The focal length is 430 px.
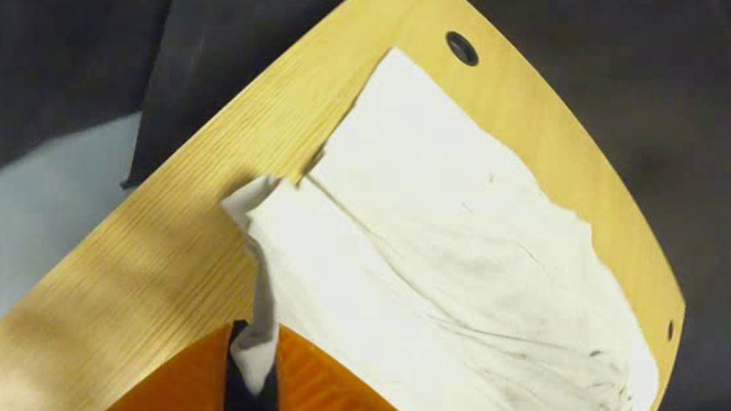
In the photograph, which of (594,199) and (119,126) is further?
(119,126)

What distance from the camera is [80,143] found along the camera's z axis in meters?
0.811

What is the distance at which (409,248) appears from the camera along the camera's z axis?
12.60 inches

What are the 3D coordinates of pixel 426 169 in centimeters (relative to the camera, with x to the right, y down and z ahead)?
(5.4, -3.4, 36.1)

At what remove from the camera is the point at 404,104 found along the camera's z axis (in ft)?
1.241

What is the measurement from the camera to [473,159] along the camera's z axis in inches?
16.25

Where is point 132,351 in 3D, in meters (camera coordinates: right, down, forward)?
(-0.118, 0.096, 0.190)

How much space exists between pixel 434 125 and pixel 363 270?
0.183m

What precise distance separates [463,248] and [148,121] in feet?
2.057

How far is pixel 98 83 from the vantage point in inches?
23.11

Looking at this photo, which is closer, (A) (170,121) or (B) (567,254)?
(B) (567,254)

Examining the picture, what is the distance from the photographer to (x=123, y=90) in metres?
0.676

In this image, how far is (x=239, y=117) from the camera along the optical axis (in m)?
0.272

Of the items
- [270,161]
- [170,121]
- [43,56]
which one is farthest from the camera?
[170,121]

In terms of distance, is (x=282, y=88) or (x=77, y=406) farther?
(x=282, y=88)

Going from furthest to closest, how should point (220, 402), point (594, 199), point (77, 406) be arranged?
point (594, 199) > point (77, 406) > point (220, 402)

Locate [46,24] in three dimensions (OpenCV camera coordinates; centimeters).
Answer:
(-38.0, -24.7, 35.3)

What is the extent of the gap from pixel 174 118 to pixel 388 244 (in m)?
0.584

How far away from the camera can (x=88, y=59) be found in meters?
0.497

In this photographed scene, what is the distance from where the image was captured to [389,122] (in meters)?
0.355

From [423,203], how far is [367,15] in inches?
9.40

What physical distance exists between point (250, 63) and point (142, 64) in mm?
203

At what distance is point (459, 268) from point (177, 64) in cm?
54.0
